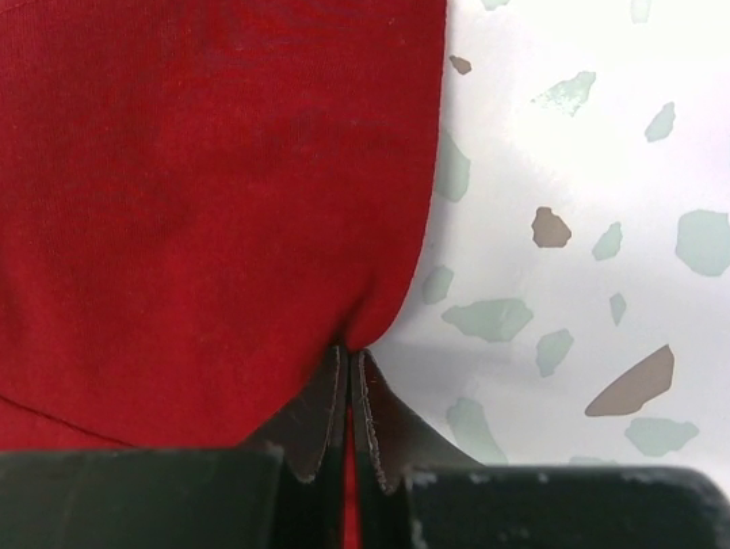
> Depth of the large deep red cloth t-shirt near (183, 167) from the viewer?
Roughly 13.3 centimetres.
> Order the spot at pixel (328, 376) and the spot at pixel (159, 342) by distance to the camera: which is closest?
The spot at pixel (328, 376).
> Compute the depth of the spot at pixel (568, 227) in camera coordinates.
Roughly 13.1 centimetres.
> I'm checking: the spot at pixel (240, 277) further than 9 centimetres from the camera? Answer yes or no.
Yes.
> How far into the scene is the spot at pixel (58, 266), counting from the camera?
Roughly 14.3 centimetres.
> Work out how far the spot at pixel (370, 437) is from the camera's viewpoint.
Roughly 8.4 centimetres.
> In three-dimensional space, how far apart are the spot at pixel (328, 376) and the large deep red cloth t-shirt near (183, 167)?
Roughly 6.4 centimetres.
